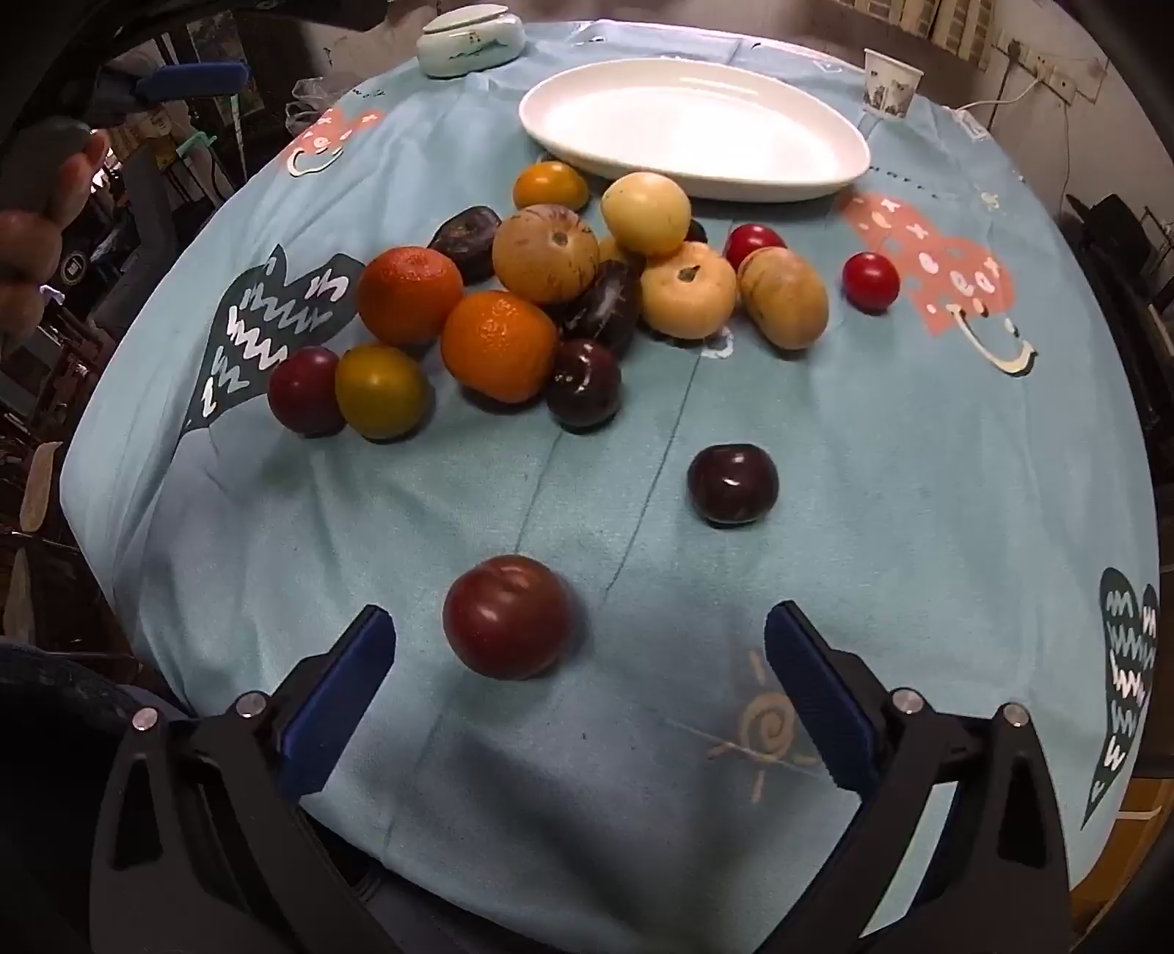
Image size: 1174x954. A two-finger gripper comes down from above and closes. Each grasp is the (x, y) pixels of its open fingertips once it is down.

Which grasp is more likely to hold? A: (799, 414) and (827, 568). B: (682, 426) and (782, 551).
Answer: B

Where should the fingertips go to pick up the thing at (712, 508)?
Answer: [[722, 434], [735, 556]]

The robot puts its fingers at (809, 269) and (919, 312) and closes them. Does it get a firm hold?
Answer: Yes

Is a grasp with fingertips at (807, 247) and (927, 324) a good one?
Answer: Yes

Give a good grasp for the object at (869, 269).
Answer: [[824, 261], [908, 317]]

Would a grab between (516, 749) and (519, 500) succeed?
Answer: Yes

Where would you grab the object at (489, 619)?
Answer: [[462, 698], [566, 543]]

